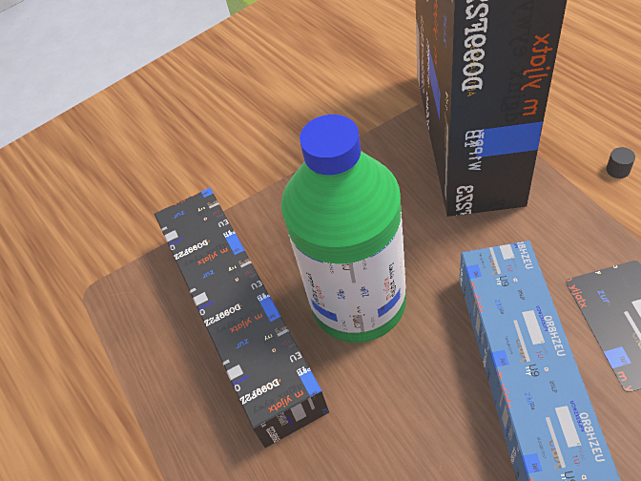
Out of the card at x=634, y=326 and the surface at x=493, y=43, which one is the farther away? Use a full sentence.

As for the card at x=634, y=326 and the surface at x=493, y=43, the farther away is the card at x=634, y=326.

Is the cap at x=620, y=162 further away from the camera than the bottle at x=346, y=233?

yes

How long would a straight line from the cap at x=620, y=162 to the card at x=634, y=326 be in mm? Use a full sentence.

The actual distance between the cap at x=620, y=162 and the card at x=634, y=326 is close to 130 mm.

Of the surface at x=496, y=51 and the surface at x=295, y=333, which one is farther from the camera? Use a full sentence.

Of the surface at x=295, y=333 and the surface at x=496, y=51, the camera is farther from the surface at x=295, y=333.

How far are the bottle at x=346, y=233 and the surface at x=238, y=287 from each other in mm? Use a full sentence.

Going straight from the bottle at x=346, y=233 to the surface at x=238, y=287 covers 119 mm.

Not the pixel distance, the real one: how far is the surface at x=166, y=408 from the box at x=241, y=320 in mm? Use a full sentence.

The direct distance between the surface at x=166, y=408 and the box at x=241, y=320 works out to 80 mm.

Measure how far the surface at x=295, y=333 and the surface at x=496, y=51 are from each other. (in mm) Use a full sentence.

The surface at x=496, y=51 lies at a distance from the surface at x=295, y=333 of about 225 mm.

Can you tell if the box at x=241, y=320 is more than 200 mm away from the camera?

yes

